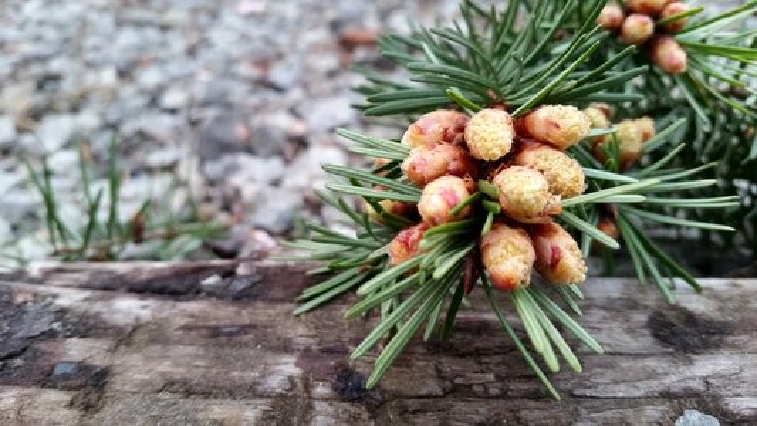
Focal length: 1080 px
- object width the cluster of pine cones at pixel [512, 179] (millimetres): 29
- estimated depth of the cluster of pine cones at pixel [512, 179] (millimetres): 141
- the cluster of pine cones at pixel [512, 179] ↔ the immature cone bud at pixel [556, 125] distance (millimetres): 11
